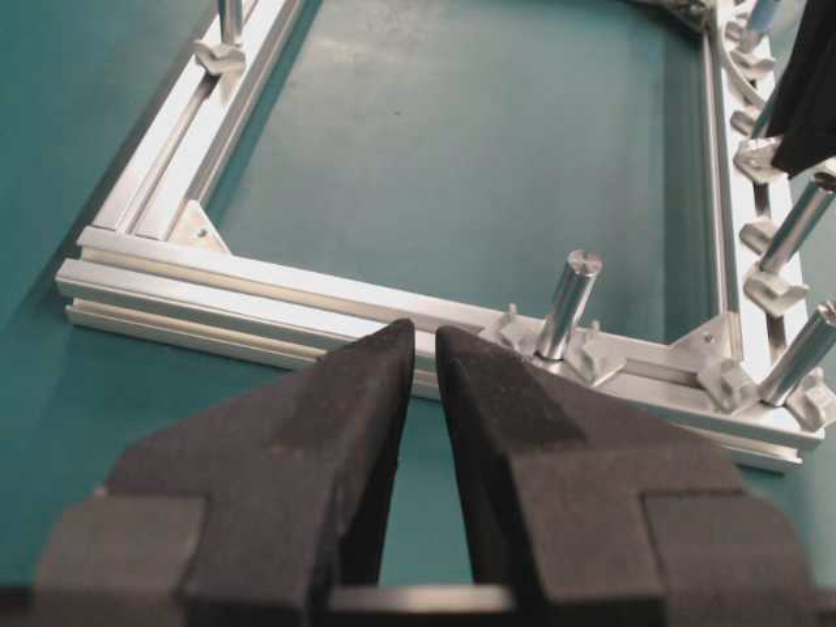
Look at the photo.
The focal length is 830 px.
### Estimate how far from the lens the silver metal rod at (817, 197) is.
Roughly 32.8cm

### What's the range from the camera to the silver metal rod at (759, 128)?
Roughly 41.0cm

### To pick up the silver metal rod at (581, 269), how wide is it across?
Roughly 1.2cm

